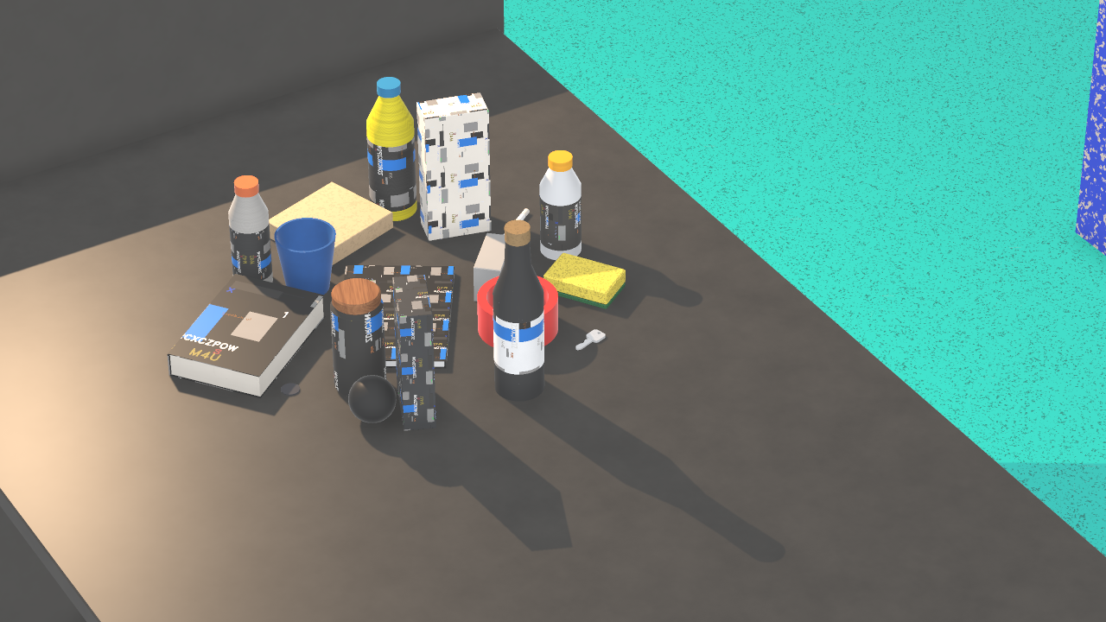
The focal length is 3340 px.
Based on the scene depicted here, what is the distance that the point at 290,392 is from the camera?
3990 mm

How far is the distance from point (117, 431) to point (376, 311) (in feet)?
1.108

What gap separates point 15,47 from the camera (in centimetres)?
426.7

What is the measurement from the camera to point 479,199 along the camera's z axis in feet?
13.894

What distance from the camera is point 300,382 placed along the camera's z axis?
401.0cm

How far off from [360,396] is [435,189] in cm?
39.8

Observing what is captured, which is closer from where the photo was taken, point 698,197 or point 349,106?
point 349,106

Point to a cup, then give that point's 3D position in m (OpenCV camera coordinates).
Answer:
[306,253], at (-0.303, -0.070, 4.095)

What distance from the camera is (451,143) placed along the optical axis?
4.175m

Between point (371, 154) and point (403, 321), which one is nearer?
point (403, 321)

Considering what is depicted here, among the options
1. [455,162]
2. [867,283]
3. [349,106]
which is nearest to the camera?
[455,162]

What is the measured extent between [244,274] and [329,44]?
0.506 meters

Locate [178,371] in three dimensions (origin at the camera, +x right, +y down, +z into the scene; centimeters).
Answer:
(-45.0, 7.2, 401.5)

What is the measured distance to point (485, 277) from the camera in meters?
4.118

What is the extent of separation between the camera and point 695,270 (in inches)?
165.13

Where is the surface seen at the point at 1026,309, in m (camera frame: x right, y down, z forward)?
(0.775, -0.002, 5.459)

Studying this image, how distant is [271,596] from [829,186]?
2.274 meters

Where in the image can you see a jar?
(357, 333)

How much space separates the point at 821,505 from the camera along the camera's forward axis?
3.815 metres
